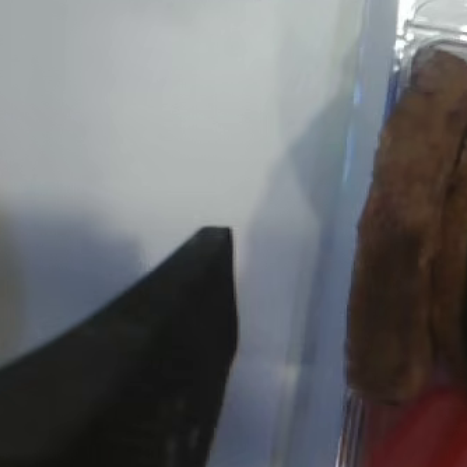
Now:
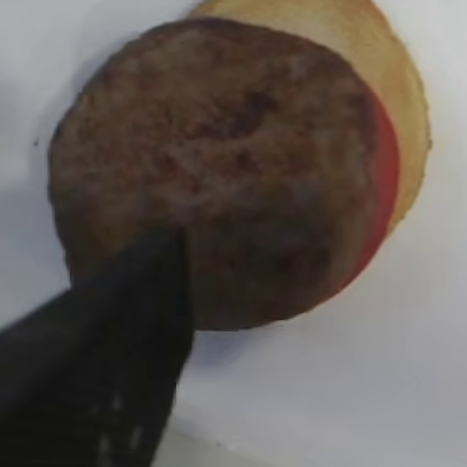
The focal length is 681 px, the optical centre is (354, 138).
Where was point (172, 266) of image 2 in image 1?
on the gripper
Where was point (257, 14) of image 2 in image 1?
out of view
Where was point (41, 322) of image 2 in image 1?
on the gripper
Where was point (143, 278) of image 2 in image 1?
on the gripper
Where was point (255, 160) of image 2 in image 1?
out of view
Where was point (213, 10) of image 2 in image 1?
out of view
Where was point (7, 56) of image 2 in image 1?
out of view
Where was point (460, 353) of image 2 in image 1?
hidden
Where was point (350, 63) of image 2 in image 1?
out of view
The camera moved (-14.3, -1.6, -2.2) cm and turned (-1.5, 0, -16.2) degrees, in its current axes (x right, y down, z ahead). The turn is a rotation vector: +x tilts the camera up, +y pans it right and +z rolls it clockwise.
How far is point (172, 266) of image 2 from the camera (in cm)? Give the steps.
Same point in image 1: it moves with the camera, so can't triangulate
Estimated depth ~ 10.7 cm
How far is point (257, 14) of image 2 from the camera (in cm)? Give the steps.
Same point in image 1: out of view, so can't triangulate
Estimated depth ~ 19.4 cm
